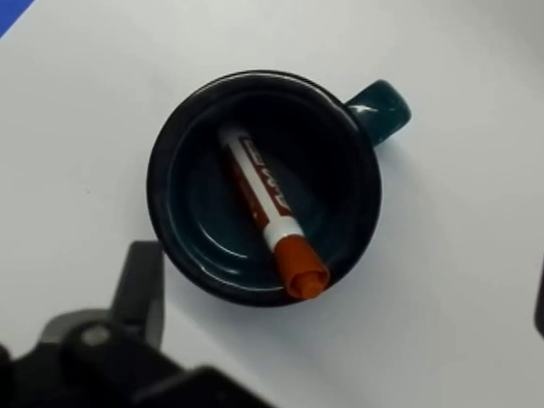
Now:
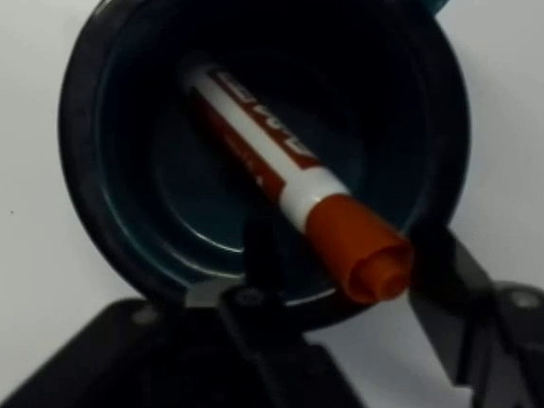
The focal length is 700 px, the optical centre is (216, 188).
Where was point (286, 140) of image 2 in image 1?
[276, 196]
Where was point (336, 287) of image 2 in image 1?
[283, 286]
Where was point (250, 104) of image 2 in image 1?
[260, 166]
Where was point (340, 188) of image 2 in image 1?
[299, 231]
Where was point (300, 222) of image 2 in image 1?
[272, 246]
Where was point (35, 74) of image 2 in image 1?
[124, 106]
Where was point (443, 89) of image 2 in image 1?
[369, 189]
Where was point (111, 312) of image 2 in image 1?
on the gripper
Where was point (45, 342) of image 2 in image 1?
[90, 283]
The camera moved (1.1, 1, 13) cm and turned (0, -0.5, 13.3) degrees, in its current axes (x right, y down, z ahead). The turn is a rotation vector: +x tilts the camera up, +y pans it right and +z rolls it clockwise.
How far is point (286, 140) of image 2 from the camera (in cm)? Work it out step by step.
Match in image 1: (276, 196)
Lens distortion: small
Without the rotation = (276, 196) rotated by (0, 0.5, -13.3) degrees = (282, 181)
Disparity in y = 181 − 140 = 41 px
Pixels from centre = 181 − 188 = -7 px
Depth = (focal length × move down − pixels from centre × move ahead) ÷ disparity = (700 × 1 − (-7) × 13) ÷ 41 = (700 − (-91)) ÷ 41 = 791 ÷ 41 = 19.3 cm
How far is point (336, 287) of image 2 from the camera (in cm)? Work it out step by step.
Match in image 1: (283, 286)
Lens distortion: small
Without the rotation = (283, 286) rotated by (0, 0.5, -13.3) degrees = (310, 267)
Disparity in x = 310 − 336 = -26 px
Pixels from centre = 310 − 216 = 94 px
Depth = (focal length × move right − pixels from centre × move ahead) ÷ disparity = (700 × 1.1 − 94 × 13) ÷ (-26) = (770 − 1222) ÷ (-26) = -452 ÷ (-26) = 17.4 cm
